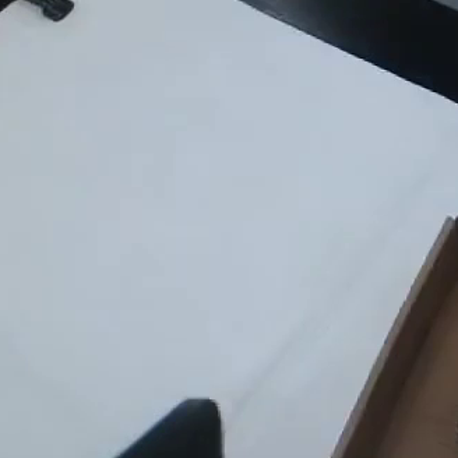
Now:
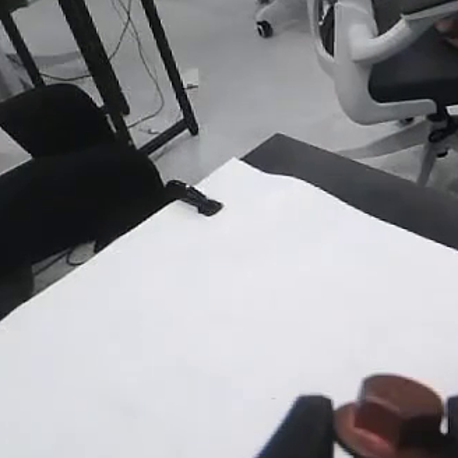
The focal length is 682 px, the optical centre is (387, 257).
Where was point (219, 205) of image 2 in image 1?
[69, 5]
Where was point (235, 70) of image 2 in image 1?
out of view
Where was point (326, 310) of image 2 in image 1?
[197, 160]
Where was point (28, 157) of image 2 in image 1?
out of view
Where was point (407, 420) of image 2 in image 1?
moved
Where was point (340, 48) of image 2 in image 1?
out of view
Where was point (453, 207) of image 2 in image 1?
out of view
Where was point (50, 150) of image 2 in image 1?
out of view
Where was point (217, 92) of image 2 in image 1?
out of view
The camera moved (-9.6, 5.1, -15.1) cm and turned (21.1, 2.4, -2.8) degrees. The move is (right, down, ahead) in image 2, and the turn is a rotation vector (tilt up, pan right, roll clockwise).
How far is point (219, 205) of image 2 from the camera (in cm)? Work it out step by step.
Same point in image 1: (69, 5)
Lens distortion: small
With the camera's turn undone = (69, 5) rotated by (-21.1, -2.4, 2.8) degrees = (62, 250)
Disparity in x = 62 - 219 = -157 px
Pixels from centre = 62 - 387 = -325 px
Depth = (focal length · move right - pixels from centre · move ahead) / disparity = (682 · (-9.6) - (-325) · (-15.1)) / (-157) = (-6547.2 - 4907.5) / (-157) = -11454.7 / (-157) = 73.0 cm
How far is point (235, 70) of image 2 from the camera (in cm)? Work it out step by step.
Same point in image 1: out of view, so can't triangulate
Depth by eye ≈ 252.1 cm
